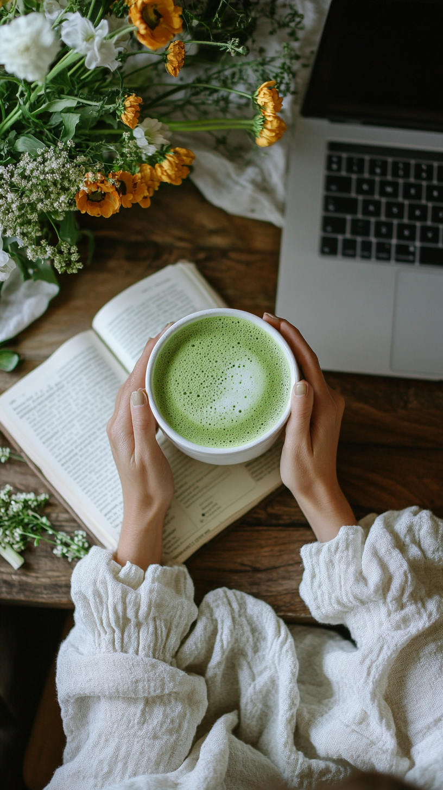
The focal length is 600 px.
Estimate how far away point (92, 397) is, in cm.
55.2
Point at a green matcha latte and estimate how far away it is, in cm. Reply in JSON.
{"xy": [221, 382], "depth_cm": 44.8}
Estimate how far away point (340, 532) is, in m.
0.483
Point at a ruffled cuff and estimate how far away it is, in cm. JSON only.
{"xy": [131, 607], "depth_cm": 46.5}
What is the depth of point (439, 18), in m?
0.446
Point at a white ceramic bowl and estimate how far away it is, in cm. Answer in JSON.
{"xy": [222, 451], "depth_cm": 41.8}
